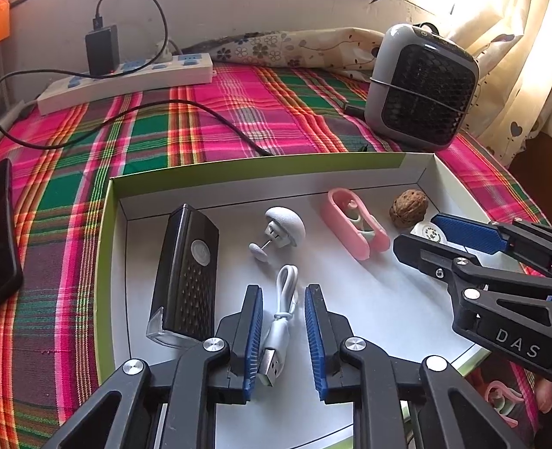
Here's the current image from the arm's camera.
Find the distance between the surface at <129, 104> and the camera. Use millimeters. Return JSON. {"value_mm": 253}
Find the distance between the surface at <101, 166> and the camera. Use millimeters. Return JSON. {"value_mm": 179}
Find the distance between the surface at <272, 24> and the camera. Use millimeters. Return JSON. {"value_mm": 367}
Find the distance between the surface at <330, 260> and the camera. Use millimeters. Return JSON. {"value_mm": 152}
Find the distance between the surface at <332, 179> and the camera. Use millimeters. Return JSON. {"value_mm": 178}
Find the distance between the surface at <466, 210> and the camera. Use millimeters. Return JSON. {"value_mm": 170}
